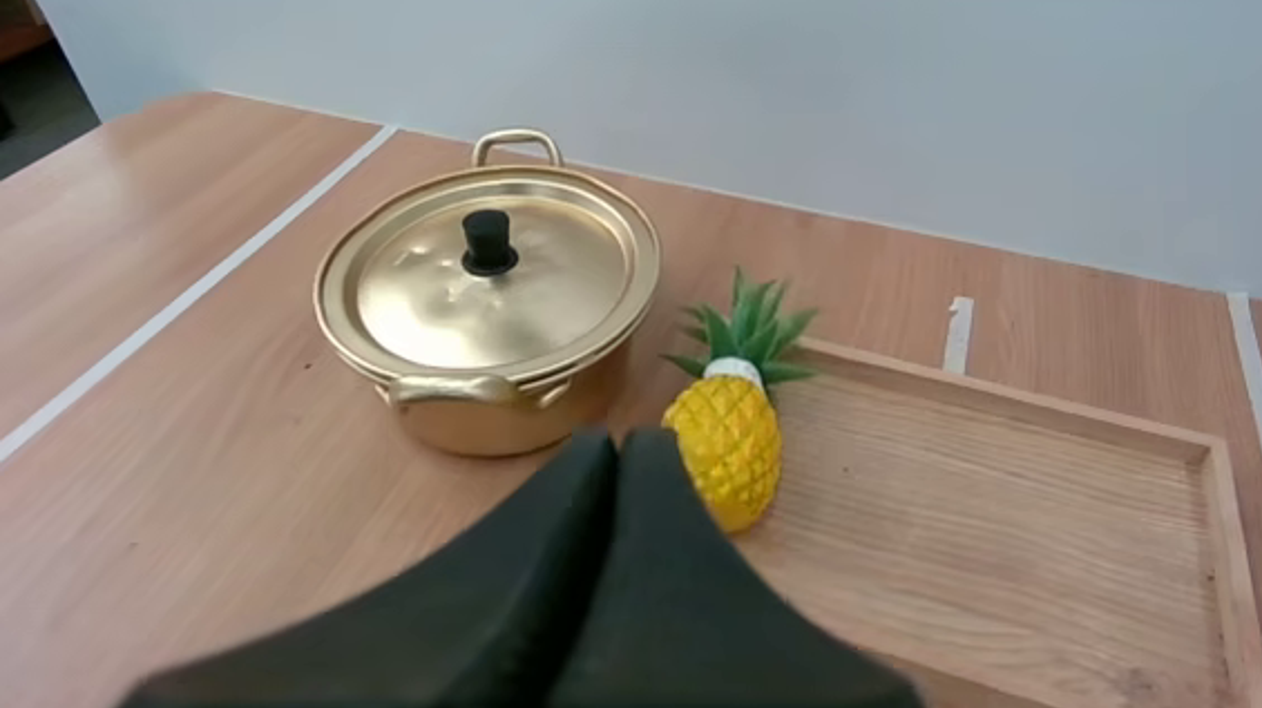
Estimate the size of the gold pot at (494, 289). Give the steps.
Physical span ≈ 16.5 cm
Edge pixels: (409, 192), (605, 410)
Span in pixels = sqrt((605 - 409)^2 + (410 - 192)^2) = 293 px
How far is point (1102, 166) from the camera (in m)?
0.522
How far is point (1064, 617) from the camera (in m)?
0.360
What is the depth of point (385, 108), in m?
0.680
